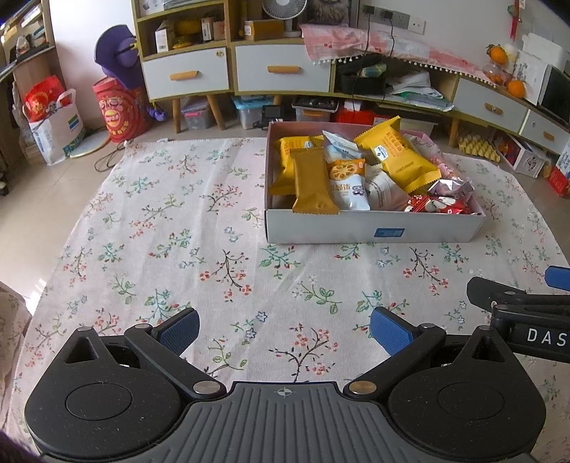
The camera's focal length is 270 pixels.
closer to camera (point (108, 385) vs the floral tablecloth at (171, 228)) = point (108, 385)
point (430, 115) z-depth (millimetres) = 947
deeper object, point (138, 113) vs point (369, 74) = point (138, 113)
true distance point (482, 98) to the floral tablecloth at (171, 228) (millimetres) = 1293
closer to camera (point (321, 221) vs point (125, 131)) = point (321, 221)
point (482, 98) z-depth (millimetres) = 801
